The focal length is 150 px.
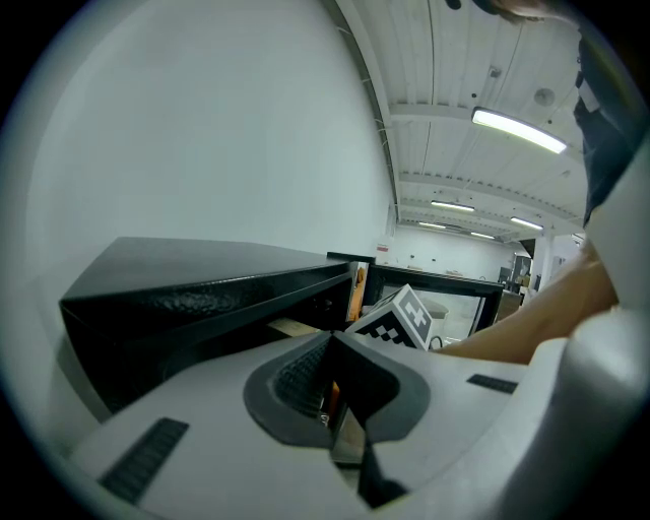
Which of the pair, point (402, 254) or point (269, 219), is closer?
point (269, 219)

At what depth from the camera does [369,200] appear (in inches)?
68.74

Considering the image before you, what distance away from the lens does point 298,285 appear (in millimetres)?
144

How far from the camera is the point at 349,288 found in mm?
326

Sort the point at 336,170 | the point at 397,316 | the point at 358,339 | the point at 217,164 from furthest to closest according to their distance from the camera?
1. the point at 336,170
2. the point at 217,164
3. the point at 397,316
4. the point at 358,339

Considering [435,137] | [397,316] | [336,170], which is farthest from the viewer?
[435,137]

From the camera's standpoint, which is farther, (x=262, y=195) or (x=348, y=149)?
(x=348, y=149)

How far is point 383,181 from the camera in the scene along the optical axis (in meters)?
2.398

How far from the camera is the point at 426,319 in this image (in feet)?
0.548

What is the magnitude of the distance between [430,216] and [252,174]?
17.302 feet

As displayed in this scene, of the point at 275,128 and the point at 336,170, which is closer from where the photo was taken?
the point at 275,128

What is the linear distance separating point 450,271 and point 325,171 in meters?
5.272

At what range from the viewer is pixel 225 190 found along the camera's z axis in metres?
0.357

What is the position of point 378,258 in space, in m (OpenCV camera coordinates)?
(0.838, 0.035, 2.459)

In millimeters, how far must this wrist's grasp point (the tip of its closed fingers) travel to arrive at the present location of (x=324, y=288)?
93

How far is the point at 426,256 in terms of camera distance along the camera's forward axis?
4.493 meters

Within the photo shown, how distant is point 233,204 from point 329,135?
0.705 meters

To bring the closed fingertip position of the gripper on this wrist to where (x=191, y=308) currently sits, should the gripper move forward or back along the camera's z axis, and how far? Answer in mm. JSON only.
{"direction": "back", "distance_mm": 51}

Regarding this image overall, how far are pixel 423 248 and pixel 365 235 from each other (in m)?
3.829

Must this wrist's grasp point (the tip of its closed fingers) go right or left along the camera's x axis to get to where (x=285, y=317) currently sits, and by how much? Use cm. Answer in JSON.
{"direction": "left", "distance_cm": 9.2}

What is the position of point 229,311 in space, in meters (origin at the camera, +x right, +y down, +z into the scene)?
(-0.059, 0.033, 0.079)

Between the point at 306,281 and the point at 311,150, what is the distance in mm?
717

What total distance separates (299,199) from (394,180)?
10.666 feet

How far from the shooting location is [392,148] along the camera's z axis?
2032mm

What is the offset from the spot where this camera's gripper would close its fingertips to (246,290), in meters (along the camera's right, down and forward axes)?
(-0.060, -0.031, -0.019)

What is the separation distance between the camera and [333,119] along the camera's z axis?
28.99 inches

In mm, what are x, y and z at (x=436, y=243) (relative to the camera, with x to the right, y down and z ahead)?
(3540, -429, 4387)
